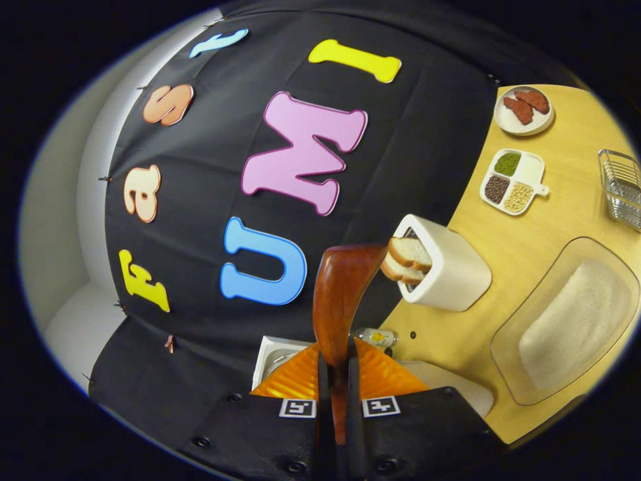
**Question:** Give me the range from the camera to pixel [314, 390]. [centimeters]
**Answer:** 7.4

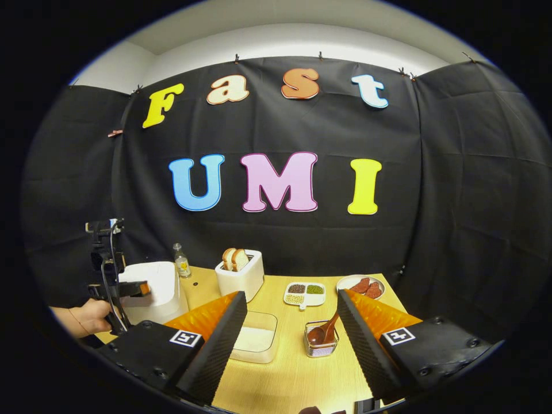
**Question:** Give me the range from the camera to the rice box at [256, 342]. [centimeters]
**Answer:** 38.2

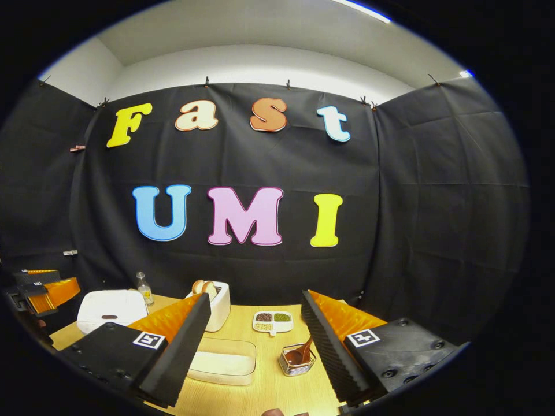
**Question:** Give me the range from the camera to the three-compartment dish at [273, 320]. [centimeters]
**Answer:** 60.8

